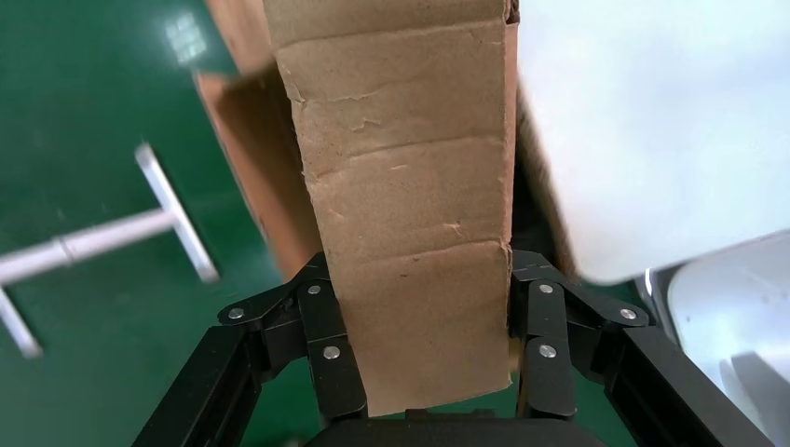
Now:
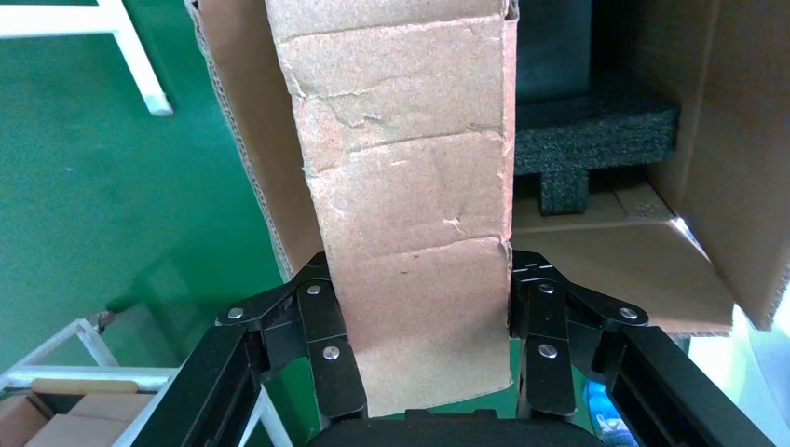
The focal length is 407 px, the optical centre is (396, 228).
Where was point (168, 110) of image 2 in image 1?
[215, 272]
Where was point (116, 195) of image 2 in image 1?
[176, 352]
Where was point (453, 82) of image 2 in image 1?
moved
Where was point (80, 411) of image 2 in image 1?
out of view
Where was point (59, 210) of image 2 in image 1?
[127, 376]
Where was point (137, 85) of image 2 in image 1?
[190, 258]
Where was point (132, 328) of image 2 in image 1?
out of view
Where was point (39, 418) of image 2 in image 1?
out of view
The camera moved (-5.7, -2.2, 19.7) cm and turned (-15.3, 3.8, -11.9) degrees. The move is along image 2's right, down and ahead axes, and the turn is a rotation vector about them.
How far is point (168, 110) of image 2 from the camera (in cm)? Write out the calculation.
Same point in image 1: (215, 272)
Lens distortion: small
Corrected for the turn = (215, 272) rotated by (15.3, -3.8, 11.9) degrees = (184, 119)
Parallax in x = 184 - 168 = 16 px
Pixels from centre = 184 - 396 = -212 px
Depth = (focal length * move right - pixels from centre * move ahead) / parallax = (407 * (-5.7) - (-212) * 19.7) / 16 = (-2319.9 - (-4176.4)) / 16 = 1856.5 / 16 = 116.0 cm
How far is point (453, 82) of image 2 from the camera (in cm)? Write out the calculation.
Same point in image 1: it moved, so can't triangulate
Depth ≈ 10.4 cm
